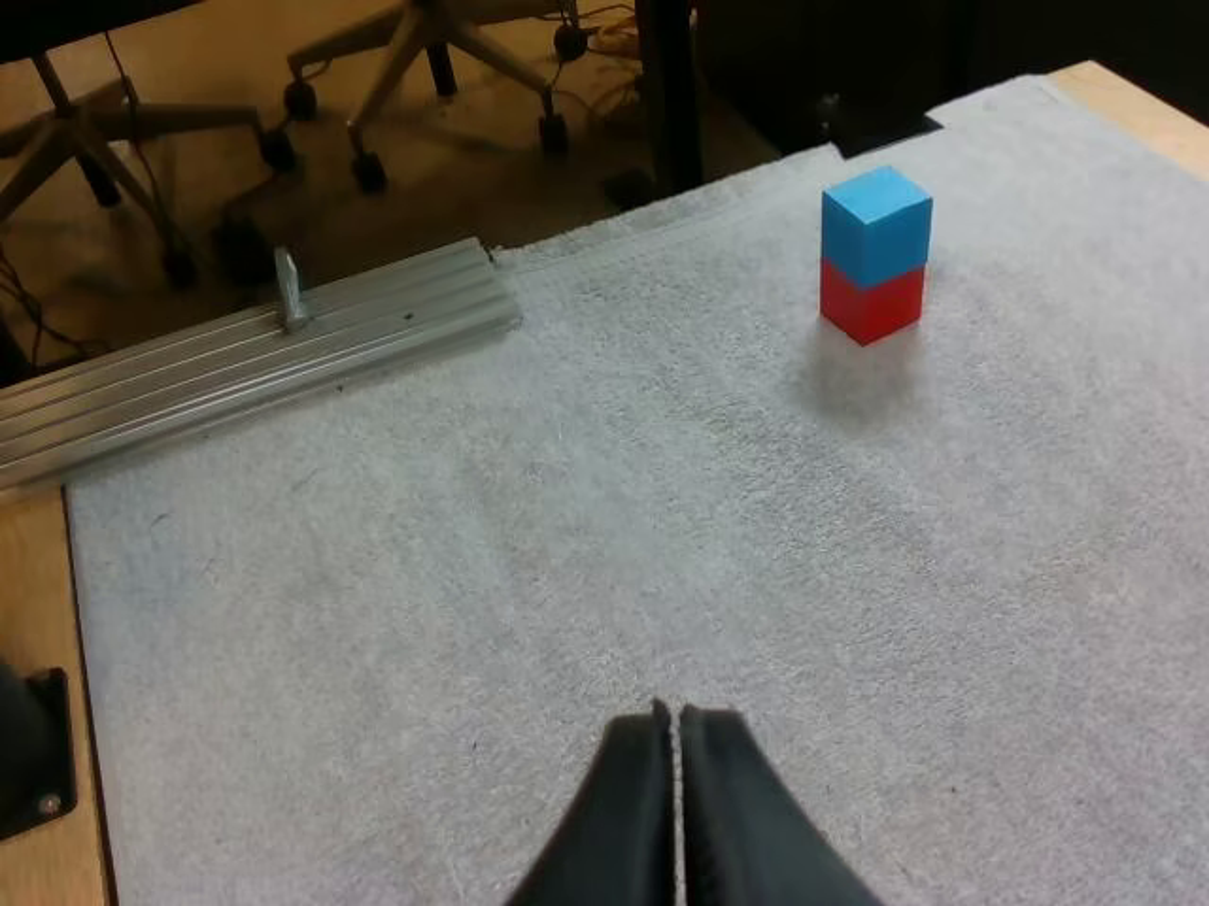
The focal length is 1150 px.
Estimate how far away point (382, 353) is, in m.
0.63
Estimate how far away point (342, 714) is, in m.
0.48
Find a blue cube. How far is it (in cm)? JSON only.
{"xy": [875, 216], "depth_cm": 55.0}
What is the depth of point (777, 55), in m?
1.90
